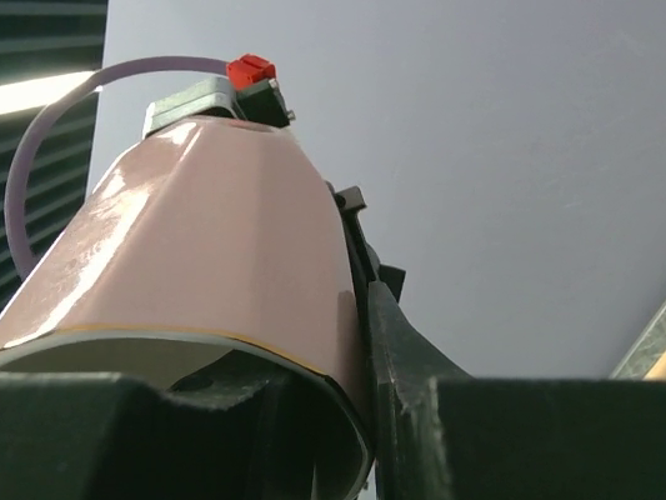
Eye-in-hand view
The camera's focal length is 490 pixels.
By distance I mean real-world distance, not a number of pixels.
How far would I have to move to get from the point at <233, 223> to the point at <642, 14> in a straight line? Reply in plain English.
=> Estimated: 64.5cm.
Is distance camera to the point at <372, 208> smaller than 32cm? (Y/N)
=> N.
What is the depth value of the point at <606, 269>? Reply in plain English.
=> The depth is 68.6cm.
The point at <146, 83> and the point at <233, 223>: which is further from the camera? Reply in plain English.
=> The point at <146, 83> is the farther one.
Is the point at <235, 180> more remote from the camera than the point at <200, 270>? (Y/N)
=> Y.
Estimate how far from the lens the point at <642, 14> is. Reply in plain English.
=> Looks like 54.6cm.
I need the actual distance from the point at <606, 269> to the point at <200, 270>, not the on-screen one. Reply in plain English.
=> Roughly 72.3cm.
